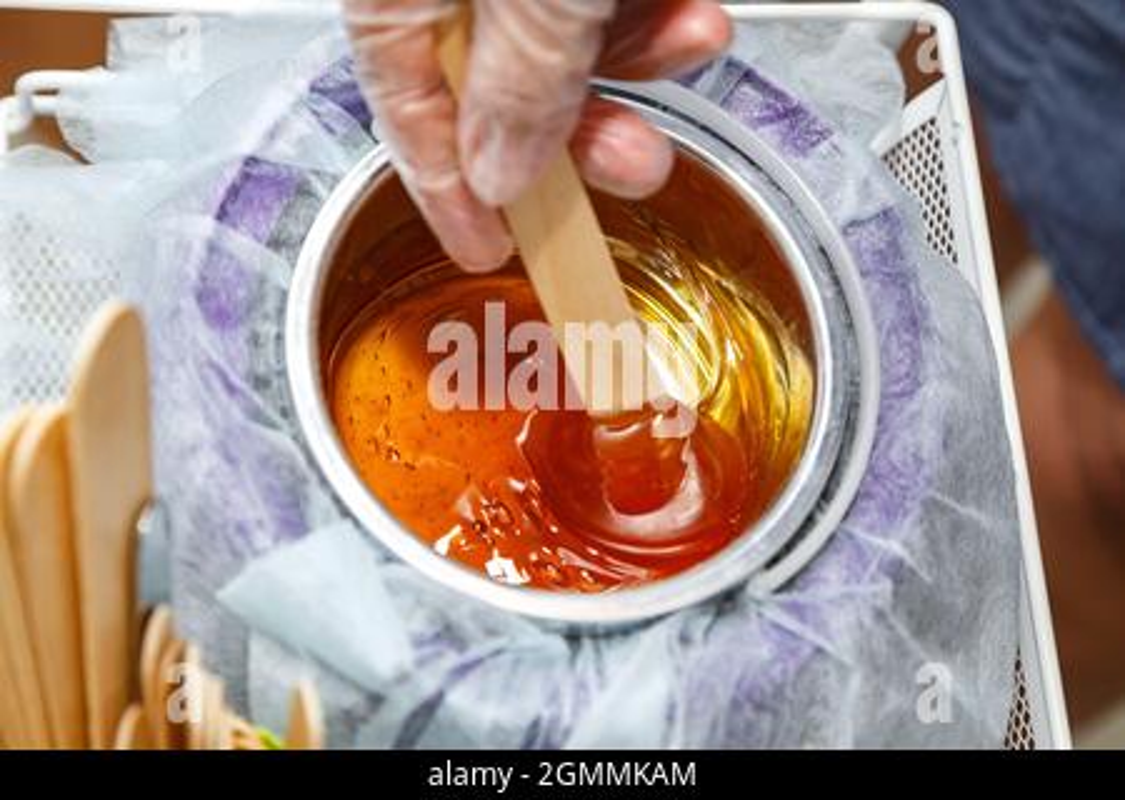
Prompt: How much jaw opening does the metal wax container require? No need to be exact. Tell me briefly.
Response: In reality, the metal wax container is 4 inches wide.

Prompt: Taking depth into account, what's the distance between the metal wax container seen at 706,221 and the wooden spatula stick seen at 108,506? No need to be exact. Answer in a sentence.
Response: From the metal wax container seen at 706,221 to the wooden spatula stick seen at 108,506 it is 6 inches.

Prompt: Estimate the camera's range to the metal wax container. No need to be exact. Answer in a sentence.
Response: The range from the camera to the metal wax container is 19 inches.

